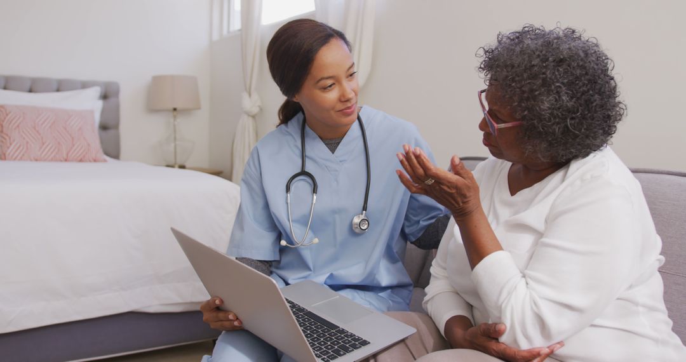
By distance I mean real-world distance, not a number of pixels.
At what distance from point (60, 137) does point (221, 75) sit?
5.12 ft

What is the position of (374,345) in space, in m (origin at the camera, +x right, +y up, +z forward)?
(0.06, -0.30, 0.92)

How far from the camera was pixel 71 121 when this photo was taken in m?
3.01

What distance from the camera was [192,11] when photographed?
418cm

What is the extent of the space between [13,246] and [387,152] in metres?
1.28

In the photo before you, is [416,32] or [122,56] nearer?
[416,32]

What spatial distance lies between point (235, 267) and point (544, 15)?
157cm

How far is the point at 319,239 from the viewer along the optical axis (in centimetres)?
129

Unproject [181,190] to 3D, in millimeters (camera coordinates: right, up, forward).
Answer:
(-639, -39, 2008)

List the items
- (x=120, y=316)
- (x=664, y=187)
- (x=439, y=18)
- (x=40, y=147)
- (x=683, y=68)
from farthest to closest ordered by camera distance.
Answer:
(x=40, y=147), (x=439, y=18), (x=120, y=316), (x=683, y=68), (x=664, y=187)

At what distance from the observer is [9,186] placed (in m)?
1.75

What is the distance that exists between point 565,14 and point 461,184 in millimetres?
1309

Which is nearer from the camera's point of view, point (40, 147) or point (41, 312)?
point (41, 312)

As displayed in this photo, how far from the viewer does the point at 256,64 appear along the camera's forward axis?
3.62m

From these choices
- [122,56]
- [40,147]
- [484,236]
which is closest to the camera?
[484,236]

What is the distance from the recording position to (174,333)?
6.35 ft

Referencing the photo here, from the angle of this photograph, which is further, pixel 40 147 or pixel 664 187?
pixel 40 147

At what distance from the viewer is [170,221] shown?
6.40 ft

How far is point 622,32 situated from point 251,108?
8.45 ft

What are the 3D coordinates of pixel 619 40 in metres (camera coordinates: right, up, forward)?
(0.91, 0.46, 1.66)

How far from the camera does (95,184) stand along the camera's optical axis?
6.23 feet

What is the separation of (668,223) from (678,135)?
22.5 inches

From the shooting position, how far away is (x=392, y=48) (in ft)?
8.41
